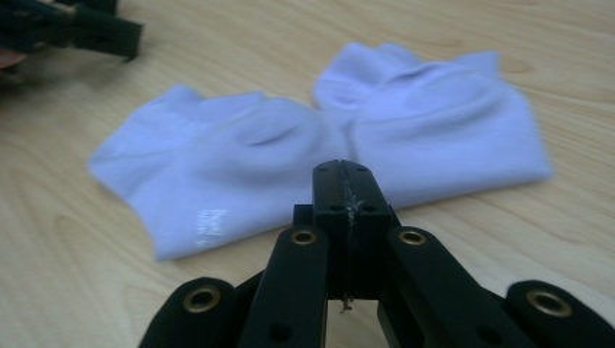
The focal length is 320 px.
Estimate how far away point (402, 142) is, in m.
0.145
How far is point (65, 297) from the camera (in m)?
0.139
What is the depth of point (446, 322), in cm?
4.9
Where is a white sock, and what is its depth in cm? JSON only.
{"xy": [437, 121], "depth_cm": 14.3}
